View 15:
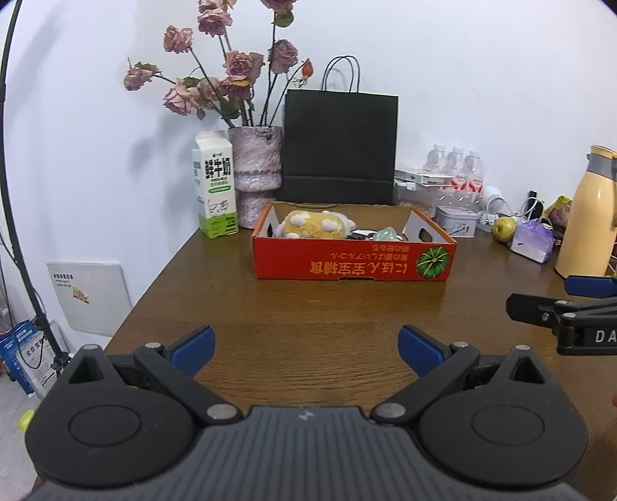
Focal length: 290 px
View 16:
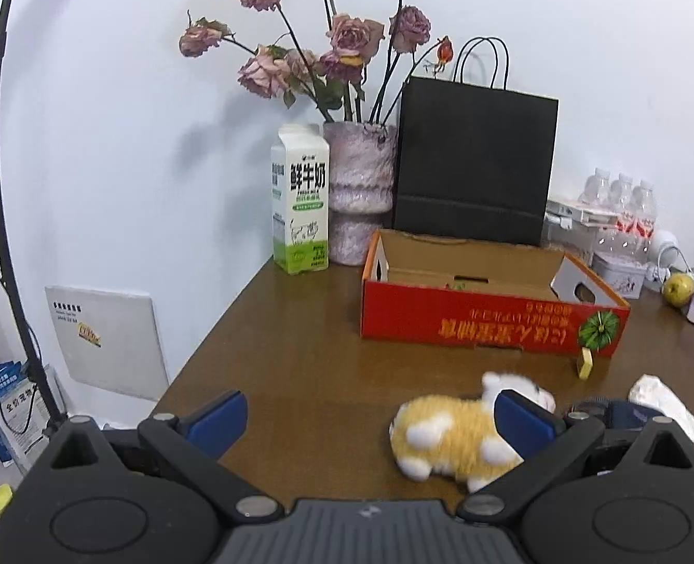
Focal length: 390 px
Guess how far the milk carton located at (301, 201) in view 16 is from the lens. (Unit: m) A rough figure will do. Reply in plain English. The milk carton located at (301, 201) in view 16 lies at roughly 0.58 metres from the camera.
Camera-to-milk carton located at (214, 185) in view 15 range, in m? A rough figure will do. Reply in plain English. Measured from the camera, the milk carton located at (214, 185) in view 15 is 0.58 metres away.
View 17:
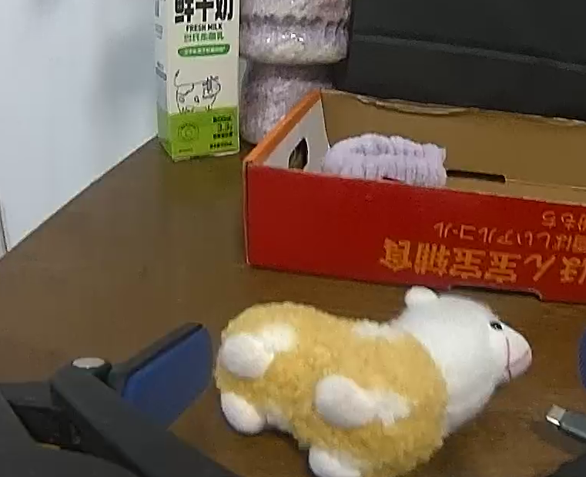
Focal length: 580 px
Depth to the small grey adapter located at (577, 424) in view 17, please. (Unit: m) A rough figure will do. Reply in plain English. The camera sees the small grey adapter located at (577, 424) in view 17 at a depth of 0.22 metres.
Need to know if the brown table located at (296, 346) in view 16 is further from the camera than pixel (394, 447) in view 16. yes
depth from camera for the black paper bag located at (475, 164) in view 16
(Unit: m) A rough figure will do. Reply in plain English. The distance from the camera to the black paper bag located at (475, 164) in view 16 is 0.58 metres.
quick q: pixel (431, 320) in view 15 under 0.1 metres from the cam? no
